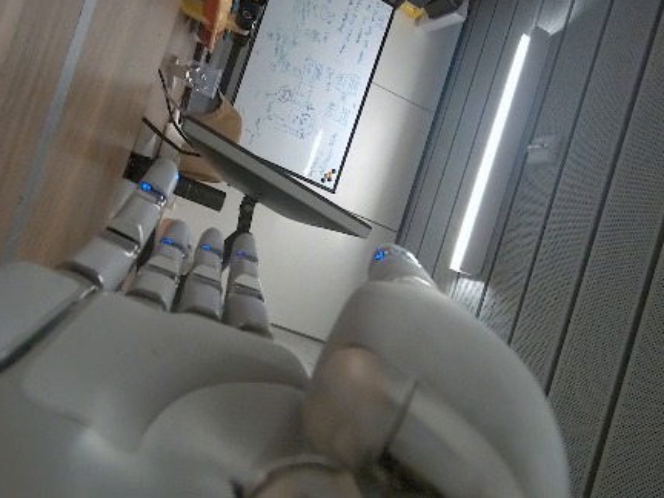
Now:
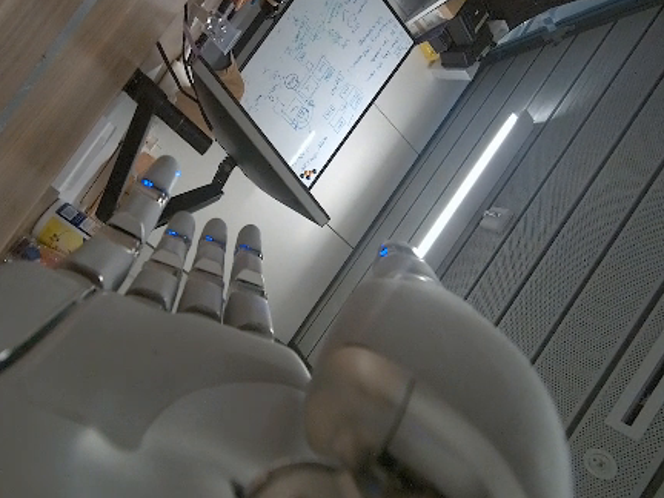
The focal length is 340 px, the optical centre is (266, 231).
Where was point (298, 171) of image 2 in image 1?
[318, 177]
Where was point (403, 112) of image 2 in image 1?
[404, 79]
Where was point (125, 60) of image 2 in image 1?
[116, 148]
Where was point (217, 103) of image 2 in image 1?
[217, 153]
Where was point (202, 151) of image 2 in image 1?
[218, 207]
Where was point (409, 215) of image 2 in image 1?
[446, 178]
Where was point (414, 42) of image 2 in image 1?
[393, 7]
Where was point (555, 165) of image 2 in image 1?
[591, 69]
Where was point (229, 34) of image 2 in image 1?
[211, 78]
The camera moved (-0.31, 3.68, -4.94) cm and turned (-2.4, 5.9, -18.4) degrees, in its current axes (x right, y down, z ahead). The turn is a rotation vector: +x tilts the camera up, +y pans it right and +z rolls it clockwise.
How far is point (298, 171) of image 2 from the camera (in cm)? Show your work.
In image 1: (318, 177)
Lens distortion: small
Corrected for the turn = (318, 177) rotated by (2.4, -5.9, 18.4) degrees = (300, 177)
Parallax in y = 177 - 171 = 6 px, too small to triangulate
Estimated depth ≈ 217.6 cm
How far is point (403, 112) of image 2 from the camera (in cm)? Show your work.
In image 1: (404, 79)
Lens distortion: small, but non-square pixels can throw off triangulation
Estimated depth ≈ 255.6 cm
